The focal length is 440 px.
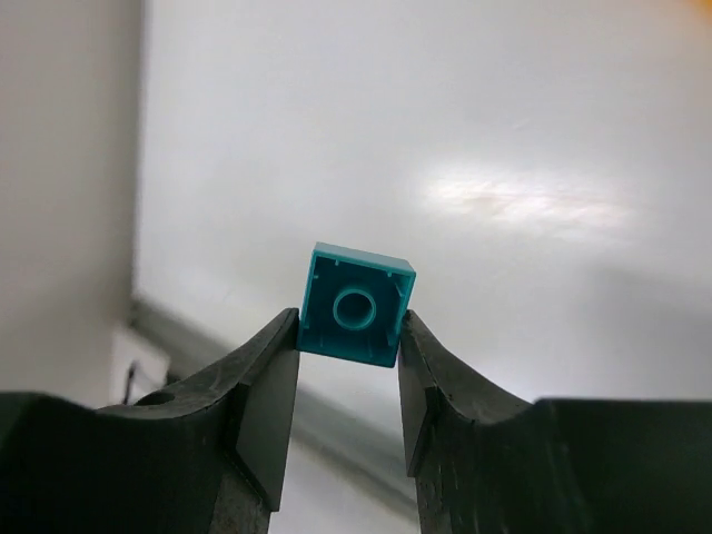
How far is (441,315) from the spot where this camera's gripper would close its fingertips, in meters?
0.224

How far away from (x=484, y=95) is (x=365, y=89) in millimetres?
119

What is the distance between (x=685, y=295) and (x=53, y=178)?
80.5 centimetres

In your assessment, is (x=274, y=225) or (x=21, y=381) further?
(x=21, y=381)

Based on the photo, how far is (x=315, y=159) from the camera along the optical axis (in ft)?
1.452

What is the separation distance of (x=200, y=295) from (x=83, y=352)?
32.8cm

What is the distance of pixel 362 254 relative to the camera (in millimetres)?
141

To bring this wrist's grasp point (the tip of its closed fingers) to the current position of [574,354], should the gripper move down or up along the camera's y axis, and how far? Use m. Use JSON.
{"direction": "down", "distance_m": 0.043}

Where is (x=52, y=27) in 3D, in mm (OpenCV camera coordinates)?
(-461, -348, 636)

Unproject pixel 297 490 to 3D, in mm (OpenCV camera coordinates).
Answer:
(-75, 250, 479)

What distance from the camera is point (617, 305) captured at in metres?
0.279

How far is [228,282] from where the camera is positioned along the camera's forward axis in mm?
548

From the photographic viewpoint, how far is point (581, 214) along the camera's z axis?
0.291 metres

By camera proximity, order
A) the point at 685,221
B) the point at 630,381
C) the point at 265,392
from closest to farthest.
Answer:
the point at 265,392
the point at 685,221
the point at 630,381

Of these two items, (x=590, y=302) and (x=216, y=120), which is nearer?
(x=590, y=302)

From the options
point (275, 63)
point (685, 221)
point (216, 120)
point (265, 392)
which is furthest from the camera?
point (216, 120)

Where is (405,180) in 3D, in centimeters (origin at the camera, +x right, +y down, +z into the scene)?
(3.4, -7.2, 37.7)

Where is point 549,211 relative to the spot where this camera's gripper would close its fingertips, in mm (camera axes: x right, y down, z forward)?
(133, -55, 154)

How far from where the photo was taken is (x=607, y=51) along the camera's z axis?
0.904 feet

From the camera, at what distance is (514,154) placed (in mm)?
317

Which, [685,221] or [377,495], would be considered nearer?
[685,221]

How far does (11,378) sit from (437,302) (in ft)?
2.318

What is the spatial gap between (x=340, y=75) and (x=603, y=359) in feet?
1.082

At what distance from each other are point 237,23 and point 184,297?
365 mm

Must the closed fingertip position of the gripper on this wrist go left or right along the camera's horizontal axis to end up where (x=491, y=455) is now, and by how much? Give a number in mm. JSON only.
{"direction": "right", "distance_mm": 20}

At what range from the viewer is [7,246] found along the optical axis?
0.643 meters

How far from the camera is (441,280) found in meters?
0.360
